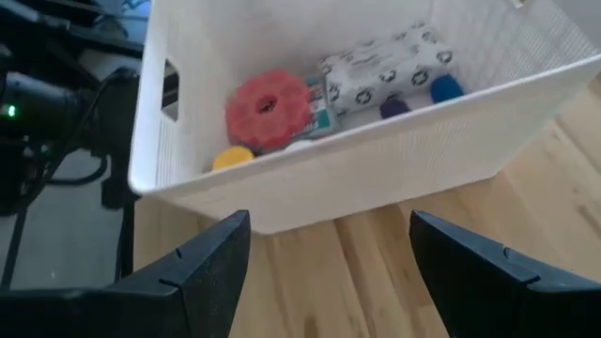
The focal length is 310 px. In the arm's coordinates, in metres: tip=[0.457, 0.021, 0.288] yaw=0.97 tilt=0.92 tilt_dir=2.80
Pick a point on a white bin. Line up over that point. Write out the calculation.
White bin: pixel (357, 178)
Where the gripper would land: (397, 304)
Offset right in the picture ≈ -0.013 m
Offset up in the picture ≈ 0.097 m
Picture right, in the arm's axes = (cos(yaw), sin(yaw)) = (cos(0.97), sin(0.97)) = (0.565, 0.825)
Picture up, in the arm's axes = (-sin(yaw), cos(yaw)) = (-0.825, 0.565)
Move = offset right × picture right + offset up × picture up = -0.013 × (0.565, 0.825) + 0.097 × (-0.825, 0.565) = (-0.087, 0.044) m
Goal = tip + move = (0.457, 0.021) + (-0.087, 0.044) = (0.370, 0.065) m
Distance to move = √((-0.087)² + 0.044²) = 0.097 m
Already lined up (within 0.02 m)? 0.097 ≥ 0.02, so no
